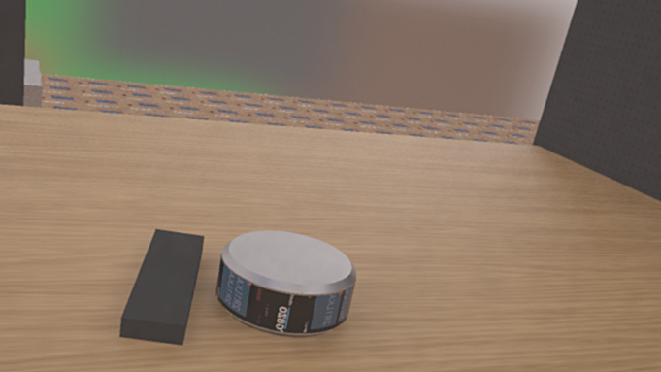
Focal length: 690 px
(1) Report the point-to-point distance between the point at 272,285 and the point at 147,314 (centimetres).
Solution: About 7.2 centimetres.
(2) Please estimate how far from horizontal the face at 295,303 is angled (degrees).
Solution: About 90°.
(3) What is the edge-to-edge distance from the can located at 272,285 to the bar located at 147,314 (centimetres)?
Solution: About 1.4 centimetres.
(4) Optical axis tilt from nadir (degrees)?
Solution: About 73°.
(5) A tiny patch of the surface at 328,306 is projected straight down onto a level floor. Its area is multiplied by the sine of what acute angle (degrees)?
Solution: About 0°.
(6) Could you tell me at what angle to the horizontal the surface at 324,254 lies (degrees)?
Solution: About 0°.
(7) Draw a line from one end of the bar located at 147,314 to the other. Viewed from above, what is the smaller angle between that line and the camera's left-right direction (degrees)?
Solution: About 85°.
